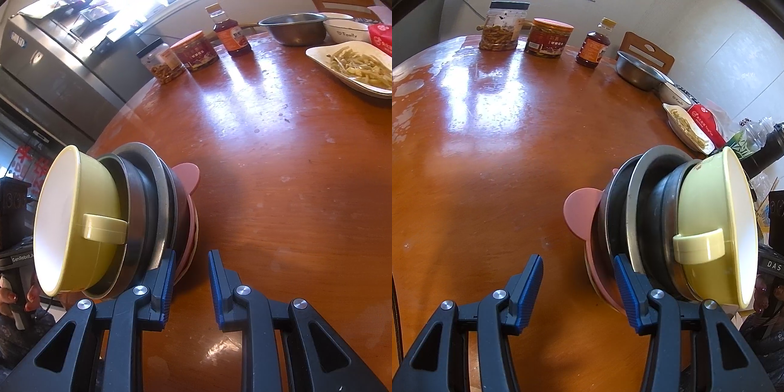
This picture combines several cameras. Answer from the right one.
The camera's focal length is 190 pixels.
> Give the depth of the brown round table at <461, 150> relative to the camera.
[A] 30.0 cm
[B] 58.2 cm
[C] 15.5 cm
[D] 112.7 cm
C
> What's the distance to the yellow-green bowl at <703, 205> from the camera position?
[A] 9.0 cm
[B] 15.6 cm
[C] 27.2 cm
A
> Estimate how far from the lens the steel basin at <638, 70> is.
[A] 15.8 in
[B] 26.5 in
A
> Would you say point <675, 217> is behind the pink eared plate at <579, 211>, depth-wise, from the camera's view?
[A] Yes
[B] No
B
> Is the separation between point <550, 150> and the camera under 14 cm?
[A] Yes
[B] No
B
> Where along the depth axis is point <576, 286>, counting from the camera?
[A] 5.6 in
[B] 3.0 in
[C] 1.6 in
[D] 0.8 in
A
